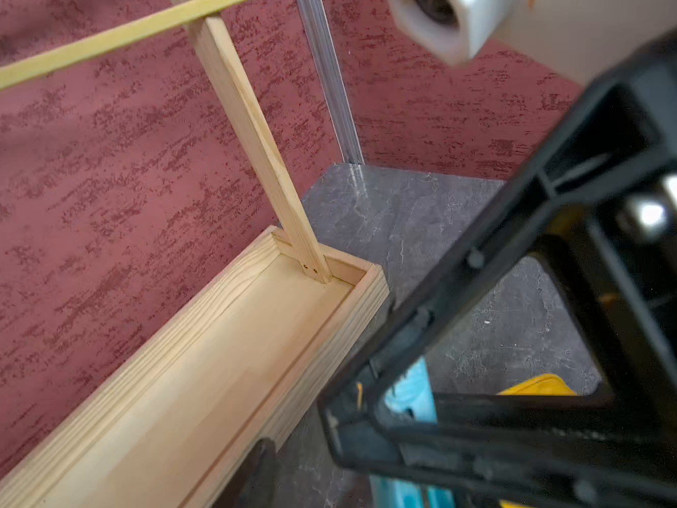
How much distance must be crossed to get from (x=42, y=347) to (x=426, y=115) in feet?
2.208

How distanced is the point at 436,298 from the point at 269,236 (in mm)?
540

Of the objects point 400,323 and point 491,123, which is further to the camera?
point 491,123

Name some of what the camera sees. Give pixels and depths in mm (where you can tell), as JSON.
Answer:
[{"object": "metal rail", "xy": [330, 66], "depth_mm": 682}, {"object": "white housing", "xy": [445, 3]}]

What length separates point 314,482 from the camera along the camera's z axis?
0.346 m

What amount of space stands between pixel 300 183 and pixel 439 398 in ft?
2.187

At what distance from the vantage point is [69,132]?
415 mm

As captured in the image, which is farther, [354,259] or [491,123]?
[491,123]

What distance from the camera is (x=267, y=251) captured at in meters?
0.589

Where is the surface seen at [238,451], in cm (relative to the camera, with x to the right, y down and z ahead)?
(-9.8, 18.4, 34.1)

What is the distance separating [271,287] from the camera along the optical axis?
1.828 feet

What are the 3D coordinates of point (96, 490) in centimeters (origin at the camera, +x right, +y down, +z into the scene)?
(-28.1, 25.8, 40.7)

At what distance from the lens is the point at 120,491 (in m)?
0.397

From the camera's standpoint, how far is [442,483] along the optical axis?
6.2cm

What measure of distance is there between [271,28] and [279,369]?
52.2 centimetres

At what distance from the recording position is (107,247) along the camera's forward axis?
0.470 meters

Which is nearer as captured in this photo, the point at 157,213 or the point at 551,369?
the point at 551,369

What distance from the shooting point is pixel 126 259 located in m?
0.492
